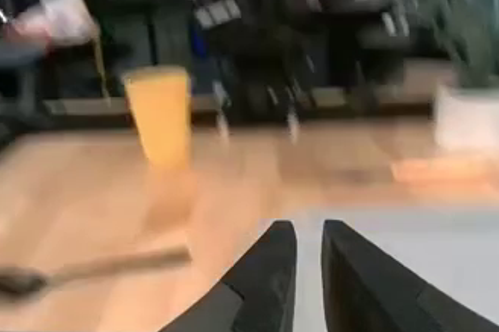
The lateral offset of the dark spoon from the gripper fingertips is 8.6 in left.
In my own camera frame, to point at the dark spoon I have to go down.
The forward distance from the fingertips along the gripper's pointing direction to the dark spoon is 9.4 in.
